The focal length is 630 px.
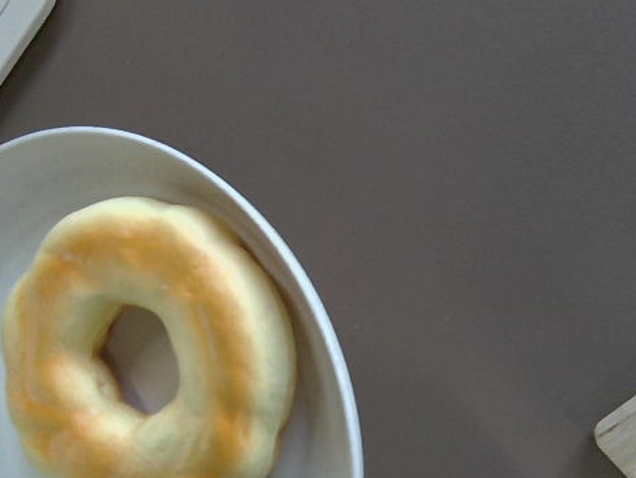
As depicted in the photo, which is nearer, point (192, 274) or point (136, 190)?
point (192, 274)

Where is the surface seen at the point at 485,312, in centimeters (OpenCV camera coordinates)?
(8.0, 3.5, 29.8)

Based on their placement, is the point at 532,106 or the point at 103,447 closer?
the point at 103,447

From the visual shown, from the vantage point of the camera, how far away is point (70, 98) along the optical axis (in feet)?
1.281

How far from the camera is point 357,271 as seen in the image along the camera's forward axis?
323mm

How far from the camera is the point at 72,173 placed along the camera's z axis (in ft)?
0.719

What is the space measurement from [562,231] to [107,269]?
0.196 meters

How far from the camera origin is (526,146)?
0.947 ft

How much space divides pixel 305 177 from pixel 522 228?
11.2cm

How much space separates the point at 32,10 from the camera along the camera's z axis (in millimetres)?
399

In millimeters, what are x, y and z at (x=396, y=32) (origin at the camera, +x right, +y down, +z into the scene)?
(38, -100, 311)

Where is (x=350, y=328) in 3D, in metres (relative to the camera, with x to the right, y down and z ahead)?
(0.017, 0.046, 0.325)

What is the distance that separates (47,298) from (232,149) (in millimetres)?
163

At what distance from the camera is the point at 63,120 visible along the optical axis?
15.48 inches

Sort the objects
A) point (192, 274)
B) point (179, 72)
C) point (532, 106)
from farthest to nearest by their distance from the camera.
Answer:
1. point (179, 72)
2. point (532, 106)
3. point (192, 274)

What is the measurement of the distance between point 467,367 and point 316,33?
0.600ft

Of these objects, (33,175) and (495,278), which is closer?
(33,175)

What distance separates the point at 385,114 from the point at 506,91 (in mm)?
58

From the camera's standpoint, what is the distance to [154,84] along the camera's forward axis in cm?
36.7

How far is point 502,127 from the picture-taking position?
0.293 m

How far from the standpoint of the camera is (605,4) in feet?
0.899

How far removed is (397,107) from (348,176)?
0.136 ft

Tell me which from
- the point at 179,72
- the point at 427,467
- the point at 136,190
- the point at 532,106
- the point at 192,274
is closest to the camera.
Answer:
the point at 192,274
